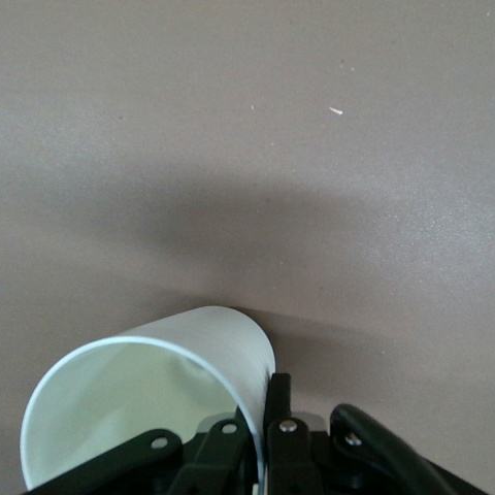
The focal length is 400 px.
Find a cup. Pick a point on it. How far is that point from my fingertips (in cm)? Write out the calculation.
Where the fingertips would meet: pixel (266, 394), depth ≈ 16.4 cm
Cup: pixel (79, 413), depth ≈ 15.1 cm
Forward = object depth − fingertip depth = 15.1 − 16.4 = -1.3 cm
Right of the fingertips ≈ -7.0 cm
Down from the fingertips ≈ 0.3 cm
Total distance = √(forward² + right² + down²) = √((-1.3)² + (-7.0)² + 0.3²) = 7.1 cm
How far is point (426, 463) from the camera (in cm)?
9.9
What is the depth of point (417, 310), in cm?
18.7
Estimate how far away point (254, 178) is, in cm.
18.9
